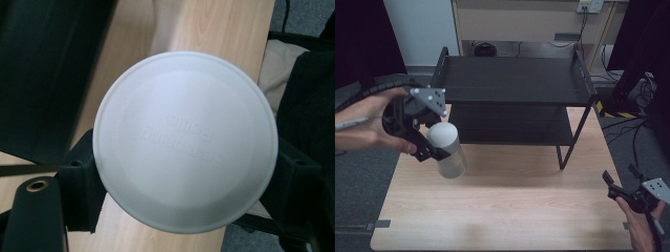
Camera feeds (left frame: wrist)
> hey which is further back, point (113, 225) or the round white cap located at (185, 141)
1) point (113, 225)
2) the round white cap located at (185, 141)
1
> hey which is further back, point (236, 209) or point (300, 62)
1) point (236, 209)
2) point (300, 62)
2
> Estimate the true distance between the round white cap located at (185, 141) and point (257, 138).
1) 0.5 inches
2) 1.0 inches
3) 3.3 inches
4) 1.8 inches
2
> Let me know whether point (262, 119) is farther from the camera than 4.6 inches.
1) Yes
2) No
2
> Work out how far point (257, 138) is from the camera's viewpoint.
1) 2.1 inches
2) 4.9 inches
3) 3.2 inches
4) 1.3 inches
3
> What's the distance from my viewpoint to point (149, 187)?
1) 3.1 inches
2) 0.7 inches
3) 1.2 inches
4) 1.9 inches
1
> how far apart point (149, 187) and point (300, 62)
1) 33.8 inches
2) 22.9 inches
2
